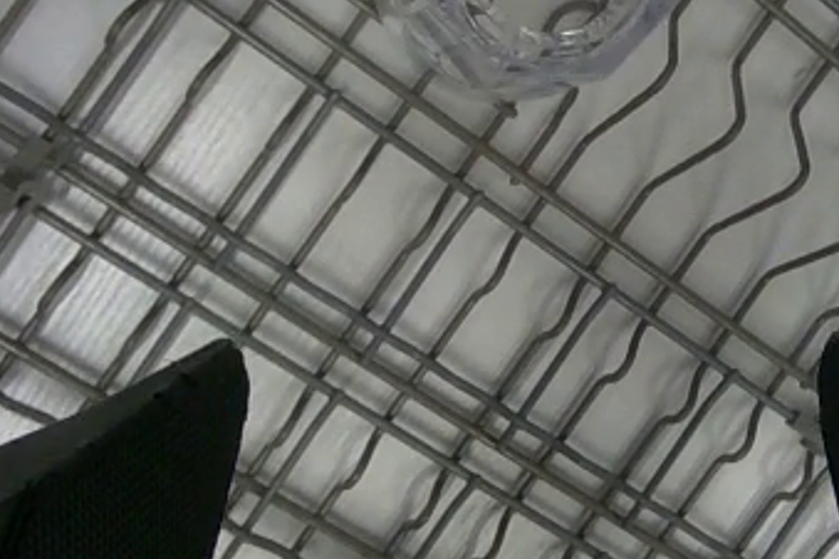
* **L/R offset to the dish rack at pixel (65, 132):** Left by 0.145 m
